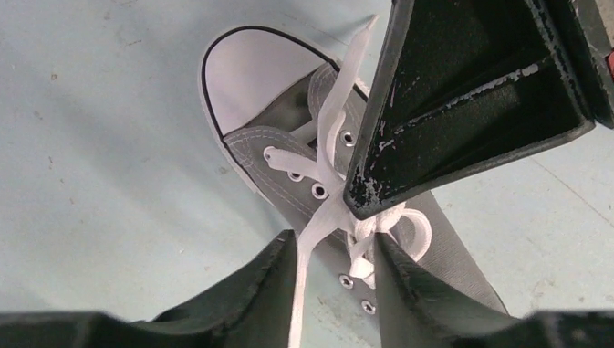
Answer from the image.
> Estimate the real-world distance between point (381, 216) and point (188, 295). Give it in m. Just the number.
0.148
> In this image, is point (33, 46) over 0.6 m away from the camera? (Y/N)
N
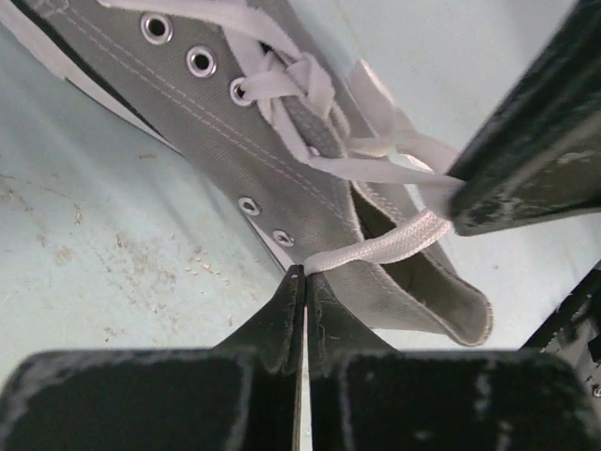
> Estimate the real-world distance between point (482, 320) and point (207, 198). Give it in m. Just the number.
0.127
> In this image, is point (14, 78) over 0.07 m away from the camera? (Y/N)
Y
